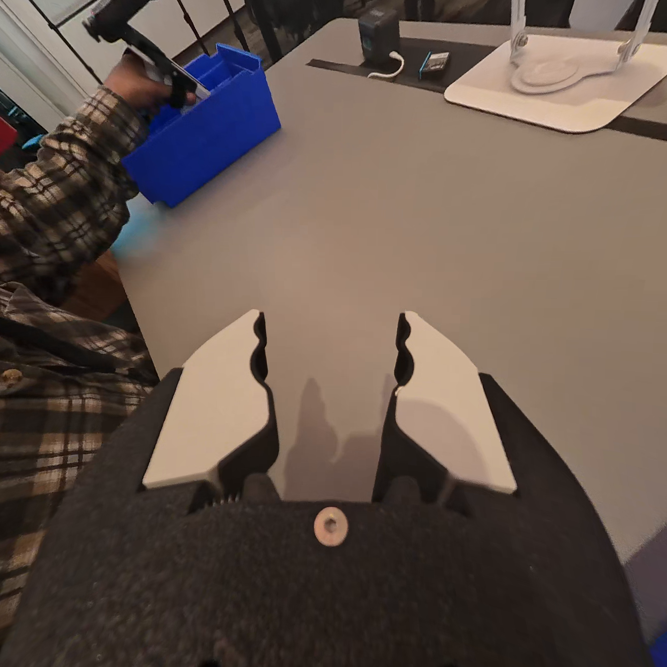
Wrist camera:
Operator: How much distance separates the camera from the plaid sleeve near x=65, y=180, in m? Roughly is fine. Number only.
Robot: 0.42
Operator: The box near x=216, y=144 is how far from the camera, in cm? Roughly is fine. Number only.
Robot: 50
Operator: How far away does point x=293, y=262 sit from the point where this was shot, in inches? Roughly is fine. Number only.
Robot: 15
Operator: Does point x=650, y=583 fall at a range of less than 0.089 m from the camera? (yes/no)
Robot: no
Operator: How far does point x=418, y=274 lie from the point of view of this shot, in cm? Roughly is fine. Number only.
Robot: 30
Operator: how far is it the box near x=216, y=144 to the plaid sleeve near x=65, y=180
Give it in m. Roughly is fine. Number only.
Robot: 0.23
